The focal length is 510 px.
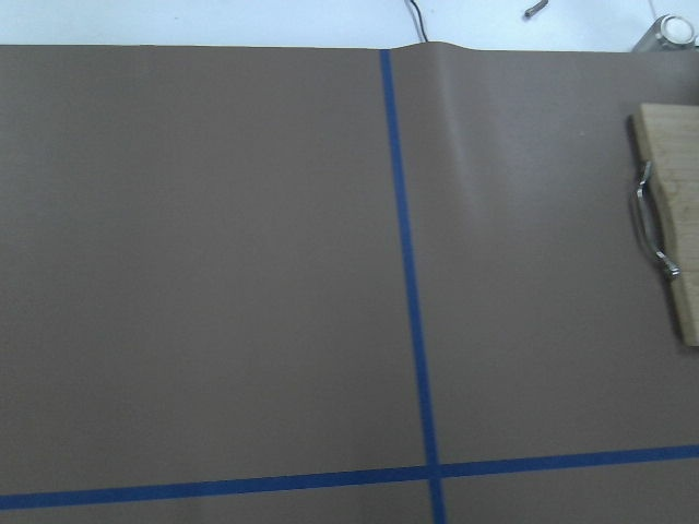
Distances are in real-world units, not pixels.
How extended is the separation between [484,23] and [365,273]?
42.2 centimetres

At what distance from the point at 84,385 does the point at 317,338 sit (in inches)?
7.32

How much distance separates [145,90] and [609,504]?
21.32 inches

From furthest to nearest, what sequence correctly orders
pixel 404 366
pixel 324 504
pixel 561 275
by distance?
pixel 561 275, pixel 404 366, pixel 324 504

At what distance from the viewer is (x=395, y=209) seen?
0.464m

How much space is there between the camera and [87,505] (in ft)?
1.230

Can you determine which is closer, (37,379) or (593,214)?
(37,379)

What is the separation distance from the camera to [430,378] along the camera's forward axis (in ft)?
1.387

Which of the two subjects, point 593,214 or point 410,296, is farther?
point 593,214

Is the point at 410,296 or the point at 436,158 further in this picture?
the point at 436,158

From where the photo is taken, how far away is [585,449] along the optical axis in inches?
16.39

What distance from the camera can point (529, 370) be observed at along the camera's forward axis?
431 millimetres

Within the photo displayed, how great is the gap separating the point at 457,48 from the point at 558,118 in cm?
12.5

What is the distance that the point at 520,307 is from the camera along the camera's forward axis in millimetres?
447

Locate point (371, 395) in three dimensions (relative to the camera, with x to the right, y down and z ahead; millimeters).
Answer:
(18, 107, 415)

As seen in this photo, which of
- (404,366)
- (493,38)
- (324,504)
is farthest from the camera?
(493,38)

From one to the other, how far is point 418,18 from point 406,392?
19.19 inches

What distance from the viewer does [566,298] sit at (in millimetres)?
453

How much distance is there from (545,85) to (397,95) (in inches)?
6.09

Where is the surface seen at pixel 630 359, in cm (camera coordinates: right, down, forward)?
(24.4, 8.2, 44.1)

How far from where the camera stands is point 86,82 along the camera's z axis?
476 millimetres

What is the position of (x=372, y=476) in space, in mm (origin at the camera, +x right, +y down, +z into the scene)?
(18, 166, 397)

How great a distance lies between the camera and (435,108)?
0.498m
